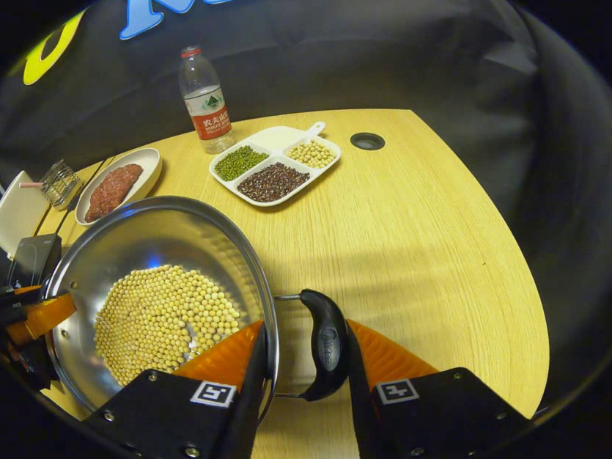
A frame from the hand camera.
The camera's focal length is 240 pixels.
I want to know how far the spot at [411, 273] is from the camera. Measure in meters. I'd say 0.195 meters.
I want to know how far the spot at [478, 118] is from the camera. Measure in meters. I'd say 0.365 meters.
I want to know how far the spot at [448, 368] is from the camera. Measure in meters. I'd say 0.133 meters.
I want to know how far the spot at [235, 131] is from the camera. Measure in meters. I'd say 0.411 meters.
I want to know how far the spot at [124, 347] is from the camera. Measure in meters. I'd say 0.161 meters.
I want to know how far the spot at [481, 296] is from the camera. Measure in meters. I'd say 0.168 meters.
